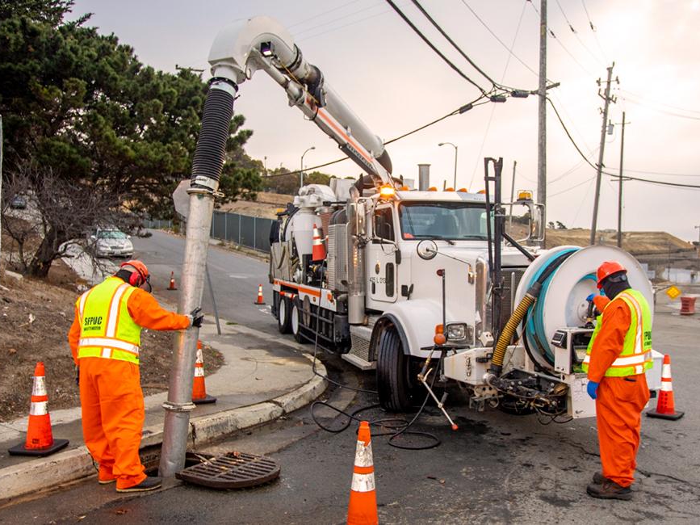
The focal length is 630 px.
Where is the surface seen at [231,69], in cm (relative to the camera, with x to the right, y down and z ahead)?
(-99, -162, 530)

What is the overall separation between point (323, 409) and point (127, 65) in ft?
37.0

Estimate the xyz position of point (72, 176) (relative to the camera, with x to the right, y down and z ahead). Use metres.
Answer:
(-5.79, -1.80, 13.39)

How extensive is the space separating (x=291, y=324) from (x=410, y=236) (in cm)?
541

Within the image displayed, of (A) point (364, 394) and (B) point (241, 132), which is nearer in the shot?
(A) point (364, 394)

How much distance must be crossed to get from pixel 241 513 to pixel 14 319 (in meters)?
4.77

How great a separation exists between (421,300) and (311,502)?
10.1 feet

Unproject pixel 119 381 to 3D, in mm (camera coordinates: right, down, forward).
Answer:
(-1587, 824, 4413)

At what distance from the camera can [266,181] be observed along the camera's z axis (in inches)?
2750

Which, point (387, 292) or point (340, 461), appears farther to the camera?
point (387, 292)

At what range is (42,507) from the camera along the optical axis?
4.22m

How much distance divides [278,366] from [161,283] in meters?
11.7

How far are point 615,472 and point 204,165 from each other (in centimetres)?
374

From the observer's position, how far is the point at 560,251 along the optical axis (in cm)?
558

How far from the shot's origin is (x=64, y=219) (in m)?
12.0

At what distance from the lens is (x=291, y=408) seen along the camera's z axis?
6874 mm

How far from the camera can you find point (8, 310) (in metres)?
7.68

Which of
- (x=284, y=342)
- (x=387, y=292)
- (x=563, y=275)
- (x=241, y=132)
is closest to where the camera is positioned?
(x=563, y=275)

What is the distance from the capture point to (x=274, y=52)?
657 centimetres

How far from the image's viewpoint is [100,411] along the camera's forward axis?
4.58m

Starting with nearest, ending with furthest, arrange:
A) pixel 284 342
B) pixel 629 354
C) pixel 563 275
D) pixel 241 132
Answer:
pixel 629 354 → pixel 563 275 → pixel 284 342 → pixel 241 132

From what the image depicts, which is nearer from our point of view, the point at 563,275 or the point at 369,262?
the point at 563,275

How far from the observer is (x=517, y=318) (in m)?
5.43
